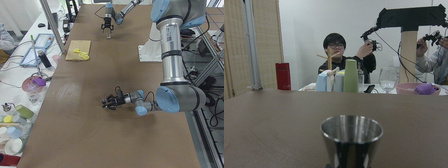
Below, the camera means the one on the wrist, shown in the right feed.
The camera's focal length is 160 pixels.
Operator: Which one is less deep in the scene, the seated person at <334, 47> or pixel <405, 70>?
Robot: Pixel <405, 70> is closest.
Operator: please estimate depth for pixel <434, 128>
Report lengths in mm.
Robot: About 363 mm.
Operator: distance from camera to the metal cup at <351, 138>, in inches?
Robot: I'd say 5.5 in.
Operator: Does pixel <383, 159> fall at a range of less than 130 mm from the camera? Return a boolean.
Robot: false
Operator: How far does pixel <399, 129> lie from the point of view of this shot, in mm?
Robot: The camera is 360 mm from pixel <399, 129>.
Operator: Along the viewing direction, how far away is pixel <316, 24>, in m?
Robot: 2.508 m.
